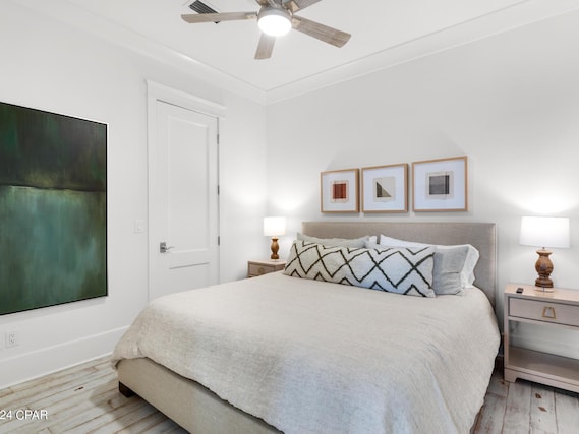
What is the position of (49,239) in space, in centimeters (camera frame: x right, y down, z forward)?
(-179, 17, 249)

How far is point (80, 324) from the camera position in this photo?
2.69 meters

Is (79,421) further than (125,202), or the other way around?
(125,202)

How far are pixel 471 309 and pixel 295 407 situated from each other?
4.54 ft

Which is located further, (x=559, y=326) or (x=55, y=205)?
(x=55, y=205)

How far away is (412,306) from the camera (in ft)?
6.38

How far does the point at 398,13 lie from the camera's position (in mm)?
2518

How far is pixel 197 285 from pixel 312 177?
178 cm

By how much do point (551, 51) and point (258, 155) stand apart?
3.05m

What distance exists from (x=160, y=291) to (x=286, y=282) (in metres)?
1.35

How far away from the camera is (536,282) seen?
2313mm

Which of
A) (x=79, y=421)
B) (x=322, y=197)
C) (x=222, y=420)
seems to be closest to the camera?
(x=222, y=420)

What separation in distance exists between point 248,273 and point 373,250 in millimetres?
1924

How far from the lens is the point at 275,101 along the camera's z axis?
13.8 ft

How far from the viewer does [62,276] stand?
256cm

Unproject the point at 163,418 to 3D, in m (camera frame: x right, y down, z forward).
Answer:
(-0.74, 1.18, 1.93)

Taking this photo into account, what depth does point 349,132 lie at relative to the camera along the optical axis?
3515 mm

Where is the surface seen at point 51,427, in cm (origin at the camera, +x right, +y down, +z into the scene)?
(-133, 118, 186)

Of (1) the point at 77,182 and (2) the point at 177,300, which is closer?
(2) the point at 177,300

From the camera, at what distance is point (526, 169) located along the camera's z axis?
247 cm

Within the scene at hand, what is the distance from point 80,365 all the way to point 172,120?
7.52 ft

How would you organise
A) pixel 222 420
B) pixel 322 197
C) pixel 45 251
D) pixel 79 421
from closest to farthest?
pixel 222 420 < pixel 79 421 < pixel 45 251 < pixel 322 197

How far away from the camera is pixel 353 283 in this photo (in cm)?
251
